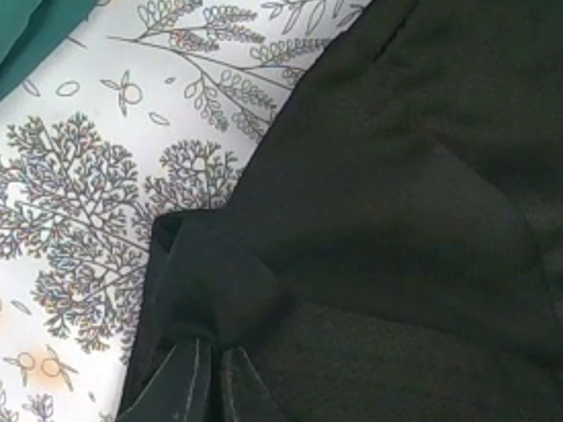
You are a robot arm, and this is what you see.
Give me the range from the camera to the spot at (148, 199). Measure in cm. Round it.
24
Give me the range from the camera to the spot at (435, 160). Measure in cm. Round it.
23
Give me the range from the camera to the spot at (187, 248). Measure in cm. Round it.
24
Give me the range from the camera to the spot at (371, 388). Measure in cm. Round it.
24
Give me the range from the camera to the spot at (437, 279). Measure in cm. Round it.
24
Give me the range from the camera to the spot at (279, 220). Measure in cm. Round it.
24
